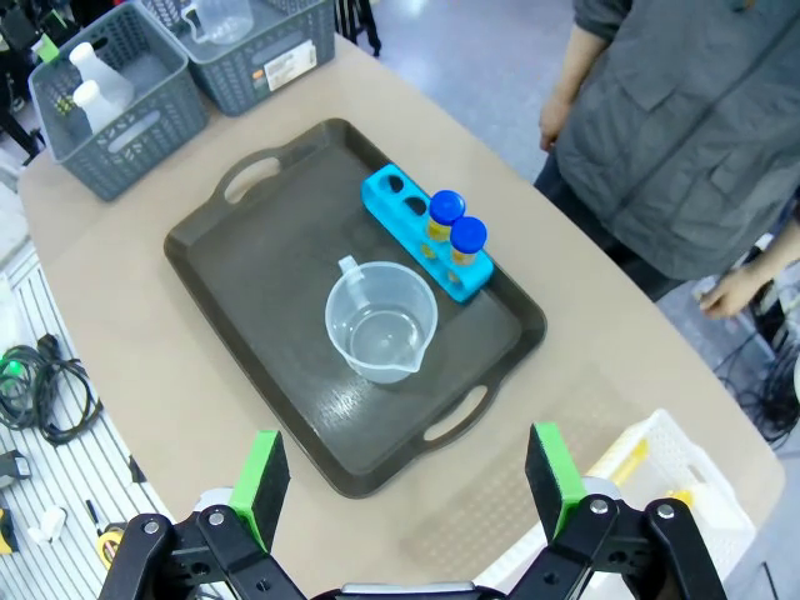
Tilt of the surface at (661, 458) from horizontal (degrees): 76
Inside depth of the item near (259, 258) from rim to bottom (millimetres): 24
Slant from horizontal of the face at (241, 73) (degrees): 85
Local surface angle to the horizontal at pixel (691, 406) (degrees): 0
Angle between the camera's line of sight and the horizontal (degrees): 71
